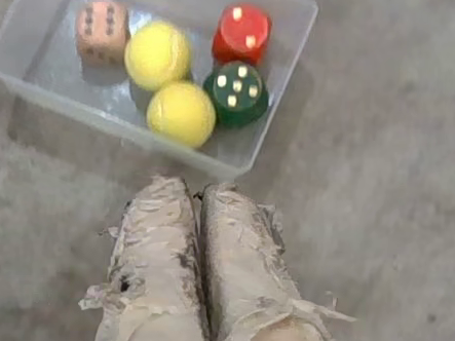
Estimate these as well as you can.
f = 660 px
the green die real width (cm)	5.0
